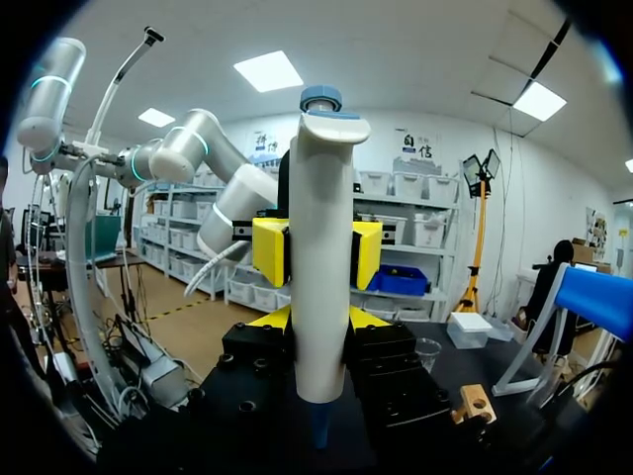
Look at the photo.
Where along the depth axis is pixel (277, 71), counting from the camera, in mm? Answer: around 1693 millimeters
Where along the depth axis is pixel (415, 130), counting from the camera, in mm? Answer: around 2152 millimeters
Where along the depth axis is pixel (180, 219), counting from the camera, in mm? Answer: around 2472 millimeters
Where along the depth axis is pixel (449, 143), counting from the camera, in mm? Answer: around 2032 millimeters
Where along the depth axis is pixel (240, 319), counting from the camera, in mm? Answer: around 1927 millimeters
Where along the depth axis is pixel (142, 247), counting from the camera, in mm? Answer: around 3035 millimeters
